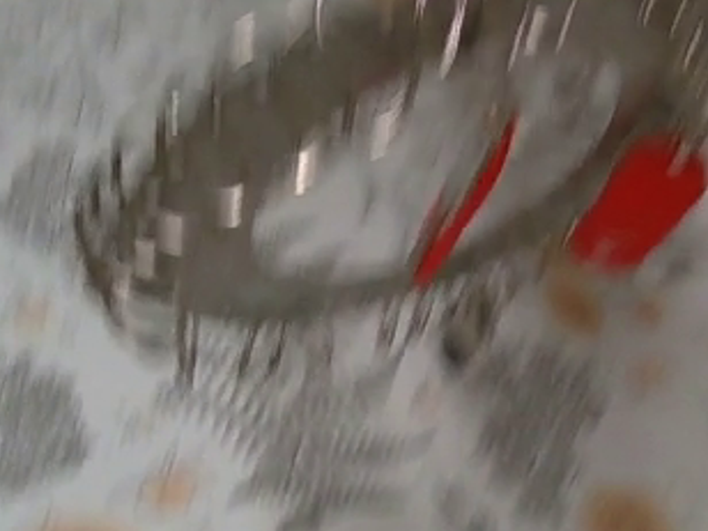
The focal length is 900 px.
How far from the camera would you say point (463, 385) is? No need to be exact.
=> 0.35 m
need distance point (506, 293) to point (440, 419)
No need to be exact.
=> 0.07 m
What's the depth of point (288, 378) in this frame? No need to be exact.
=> 0.33 m
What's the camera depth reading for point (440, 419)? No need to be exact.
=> 0.34 m
